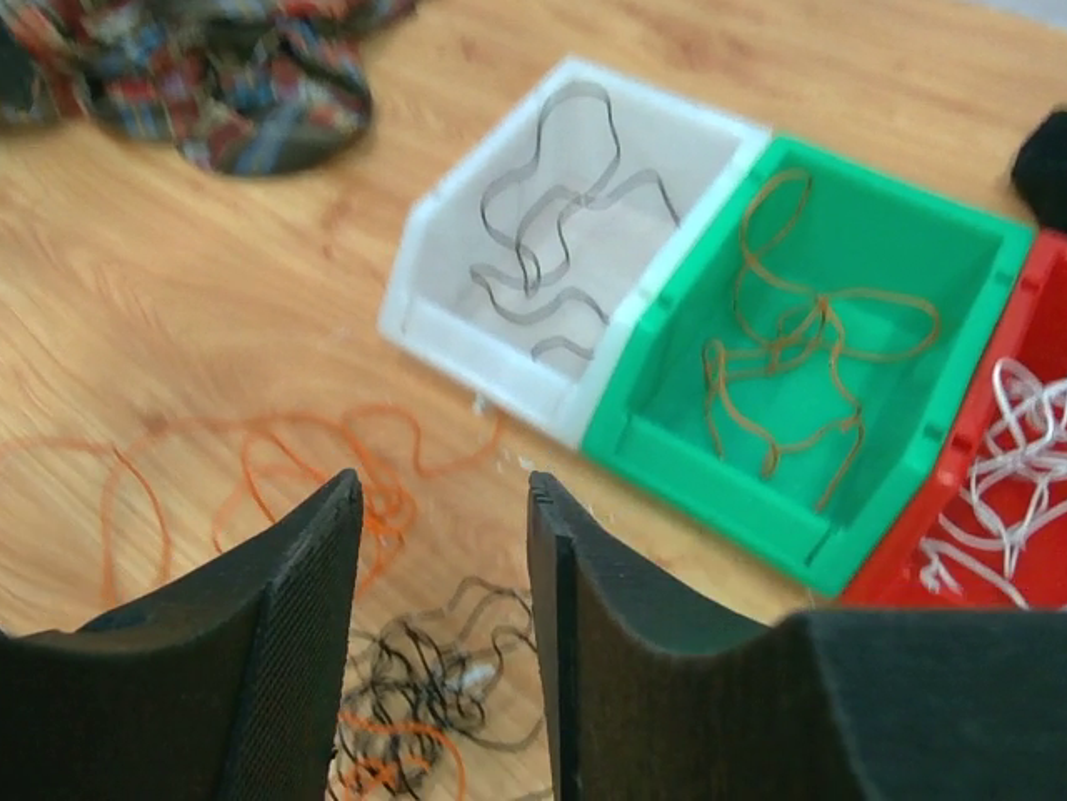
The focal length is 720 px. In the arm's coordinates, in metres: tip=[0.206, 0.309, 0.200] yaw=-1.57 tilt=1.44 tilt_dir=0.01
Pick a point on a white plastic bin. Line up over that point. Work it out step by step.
White plastic bin: at (514, 316)
Spot straight below the gripper: (491, 680)
Gap right in the image ≈ 0.014 m
Gap up in the image ≈ 0.188 m
Image right, in the arm's axes = (cos(yaw), sin(yaw)) = (cos(-1.57), sin(-1.57)) = (0.001, -1.000)
Image up, in the arm's axes = (-sin(yaw), cos(yaw)) = (1.000, 0.001)
Move = gap right × image right + gap up × image up = 0.014 × (0.001, -1.000) + 0.188 × (1.000, 0.001) = (0.188, -0.014) m
Target = tip + move = (0.206, 0.309) + (0.188, -0.014) = (0.394, 0.295) m
Distance to move = √(0.188² + (-0.014)²) = 0.189 m
Lined up to begin with (within 0.02 m)? 0.189 ≥ 0.02, so no
